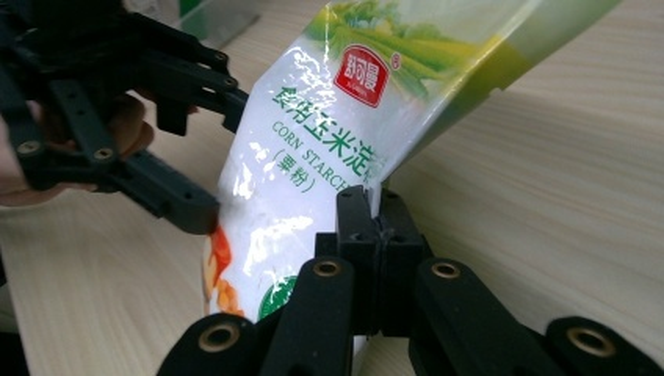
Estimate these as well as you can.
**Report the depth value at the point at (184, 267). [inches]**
roughly 8.9in

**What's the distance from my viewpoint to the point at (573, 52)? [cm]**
roughly 22.2cm

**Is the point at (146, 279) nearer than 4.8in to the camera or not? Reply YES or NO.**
NO

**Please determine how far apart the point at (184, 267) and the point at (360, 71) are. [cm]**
roughly 18.4cm

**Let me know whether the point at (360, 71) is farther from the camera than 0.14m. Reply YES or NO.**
NO

